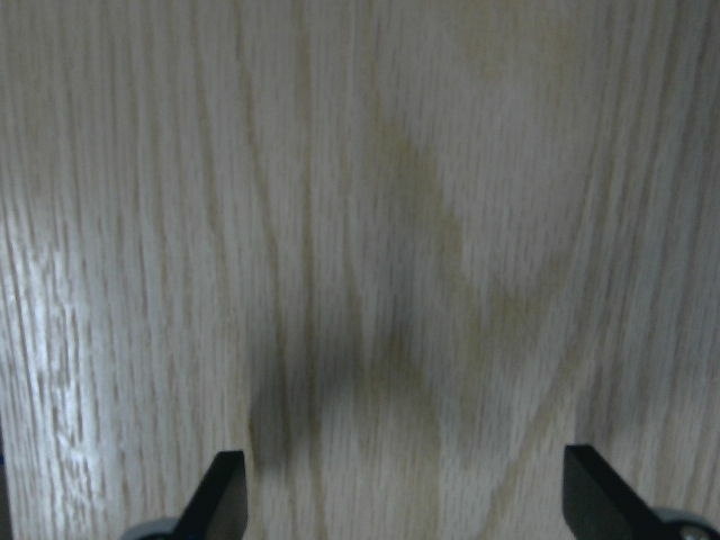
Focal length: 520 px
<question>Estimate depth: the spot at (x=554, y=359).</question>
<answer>The spot at (x=554, y=359) sits about 16.6 centimetres away.</answer>
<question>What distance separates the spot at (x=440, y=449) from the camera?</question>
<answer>It's 17.0 centimetres away.</answer>
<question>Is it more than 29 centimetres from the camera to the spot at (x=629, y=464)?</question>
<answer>no</answer>
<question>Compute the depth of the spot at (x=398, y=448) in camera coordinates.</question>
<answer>About 16.9 centimetres.</answer>
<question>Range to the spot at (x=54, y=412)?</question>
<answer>16.3 centimetres from the camera.</answer>
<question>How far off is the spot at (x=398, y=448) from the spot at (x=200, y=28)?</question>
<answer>It comes to 14.0 centimetres.</answer>
